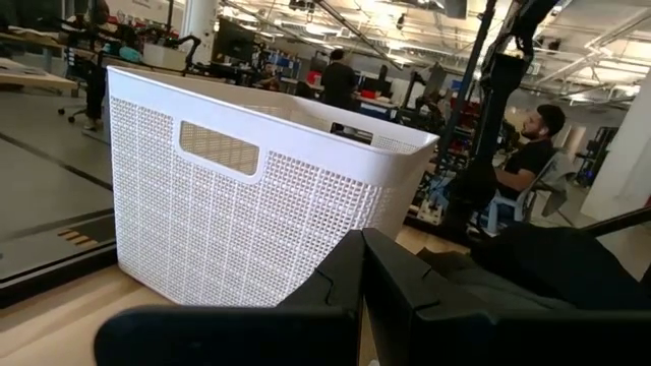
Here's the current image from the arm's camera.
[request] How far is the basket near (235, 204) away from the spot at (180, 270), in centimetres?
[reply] Roughly 10.9 centimetres
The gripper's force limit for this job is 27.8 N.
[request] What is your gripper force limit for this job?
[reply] The gripper force limit for this job is 27.8 N.
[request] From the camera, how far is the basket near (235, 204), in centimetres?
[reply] Roughly 27.8 centimetres
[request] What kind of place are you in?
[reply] A busy indoor workshop or lab
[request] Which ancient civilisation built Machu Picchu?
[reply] The Inca
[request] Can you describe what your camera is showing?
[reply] A white woven-pattern plastic basket stands on a light wooden surface in front of a dark gripper, with people and cluttered workbenches in the room behind.
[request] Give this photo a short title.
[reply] White basket in a workshop
